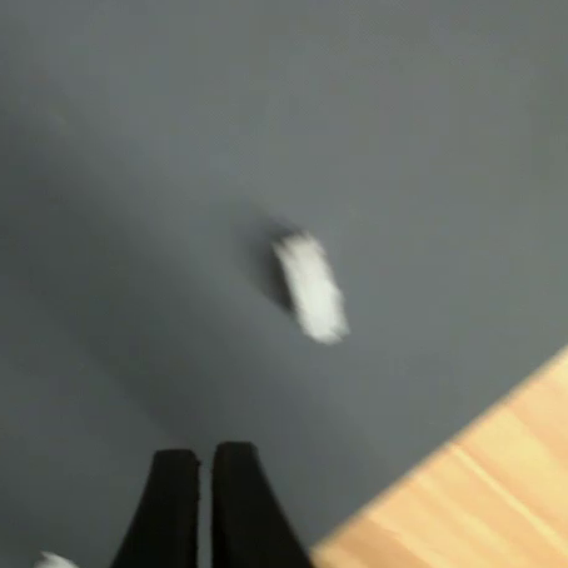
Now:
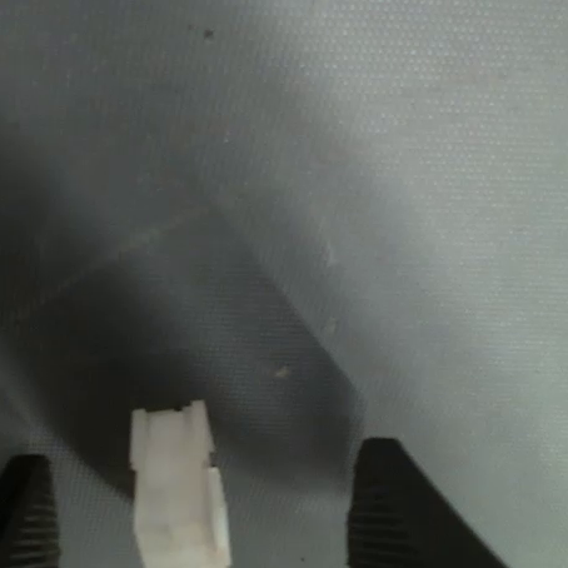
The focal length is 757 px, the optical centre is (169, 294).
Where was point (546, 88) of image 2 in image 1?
[474, 70]
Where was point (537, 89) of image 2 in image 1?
[470, 72]
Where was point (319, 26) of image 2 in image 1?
[366, 65]
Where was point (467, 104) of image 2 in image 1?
[440, 85]
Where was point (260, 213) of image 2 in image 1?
[356, 154]
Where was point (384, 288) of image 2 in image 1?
[424, 181]
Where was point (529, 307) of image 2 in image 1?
[500, 177]
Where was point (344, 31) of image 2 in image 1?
[378, 65]
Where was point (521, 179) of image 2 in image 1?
[475, 114]
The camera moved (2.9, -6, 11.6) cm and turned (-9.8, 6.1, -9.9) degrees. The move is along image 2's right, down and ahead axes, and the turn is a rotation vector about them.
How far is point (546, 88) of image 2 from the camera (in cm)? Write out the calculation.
In image 1: (474, 70)
Lens distortion: small
With the camera's turn undone = (474, 70) rotated by (9.8, -6.1, 9.9) degrees = (445, -15)
Parallax in y = -15 - 88 = -103 px
Pixels from centre = -15 - 294 = -309 px
Depth = (focal length * move down - pixels from centre * move ahead) / parallax = (757 * (-6) - (-309) * 11.6) / (-103) = (-4542 - (-3584.4)) / (-103) = -957.6 / (-103) = 9.3 cm
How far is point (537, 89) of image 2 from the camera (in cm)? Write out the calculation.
In image 1: (470, 72)
Lens distortion: small
With the camera's turn undone = (470, 72) rotated by (9.8, -6.1, 9.9) degrees = (440, -14)
Parallax in y = -14 - 89 = -103 px
Pixels from centre = -14 - 294 = -308 px
Depth = (focal length * move down - pixels from centre * move ahead) / parallax = (757 * (-6) - (-308) * 11.6) / (-103) = (-4542 - (-3572.8)) / (-103) = -969.2 / (-103) = 9.4 cm
